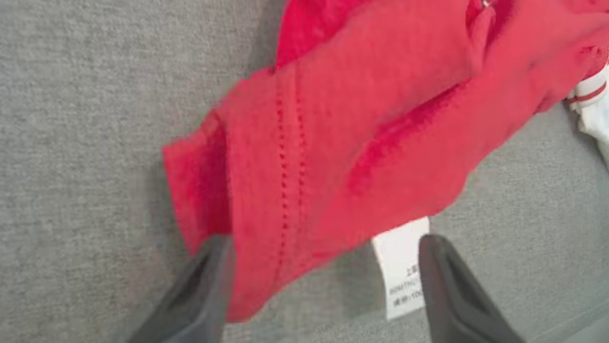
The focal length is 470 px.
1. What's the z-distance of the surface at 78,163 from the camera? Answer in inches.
about 5.0 inches
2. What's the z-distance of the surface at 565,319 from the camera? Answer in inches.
about 10.4 inches
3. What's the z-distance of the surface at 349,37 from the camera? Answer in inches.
about 5.2 inches
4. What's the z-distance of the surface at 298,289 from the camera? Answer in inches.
about 6.2 inches
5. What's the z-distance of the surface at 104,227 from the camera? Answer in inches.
about 5.0 inches
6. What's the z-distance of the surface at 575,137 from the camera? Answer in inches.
about 11.6 inches
